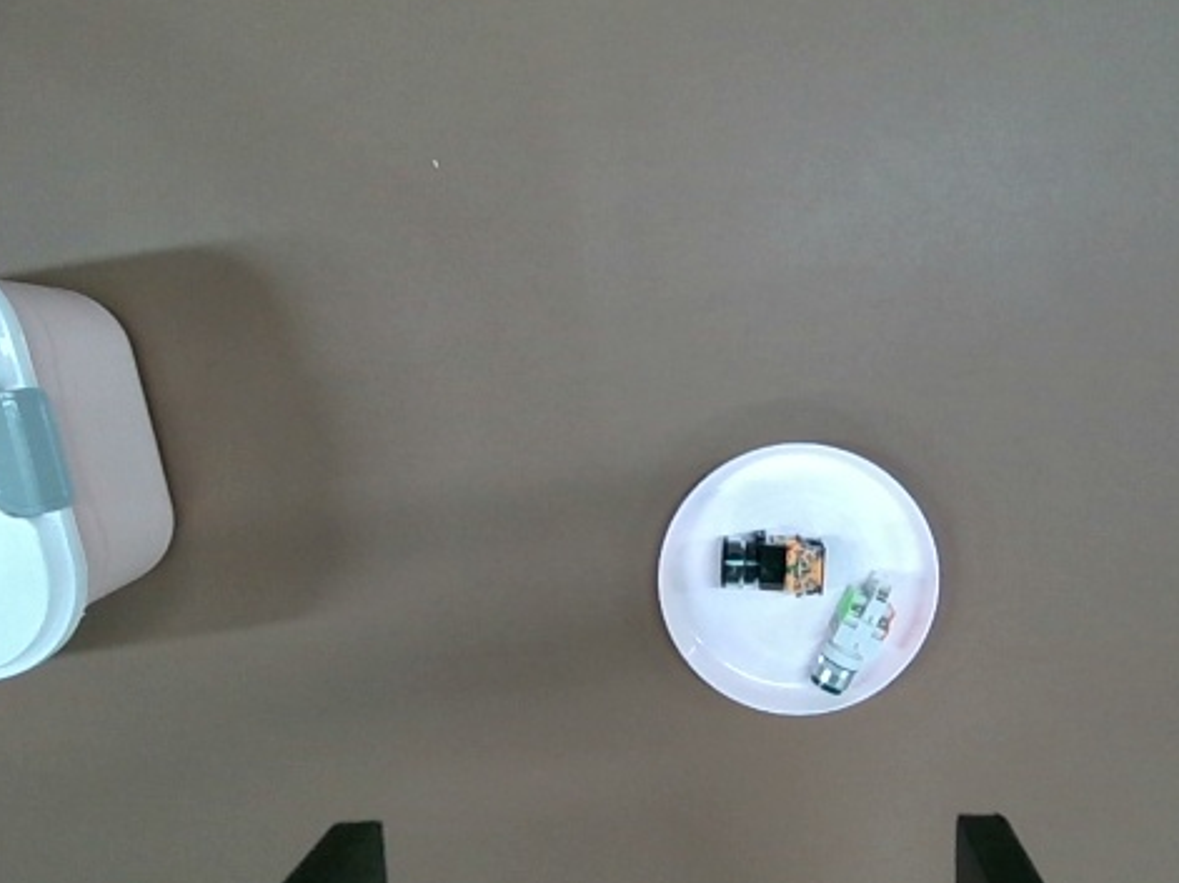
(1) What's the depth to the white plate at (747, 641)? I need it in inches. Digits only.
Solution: 26.0
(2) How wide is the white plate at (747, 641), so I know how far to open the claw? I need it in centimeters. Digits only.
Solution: 18.4
